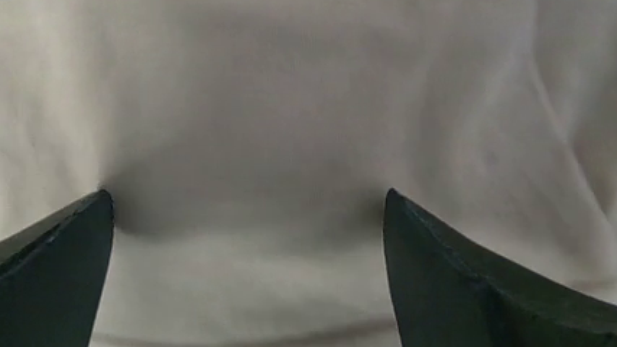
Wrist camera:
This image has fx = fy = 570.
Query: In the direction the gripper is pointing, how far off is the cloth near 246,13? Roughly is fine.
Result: 3 centimetres
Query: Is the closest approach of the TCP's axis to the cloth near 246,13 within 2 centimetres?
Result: No
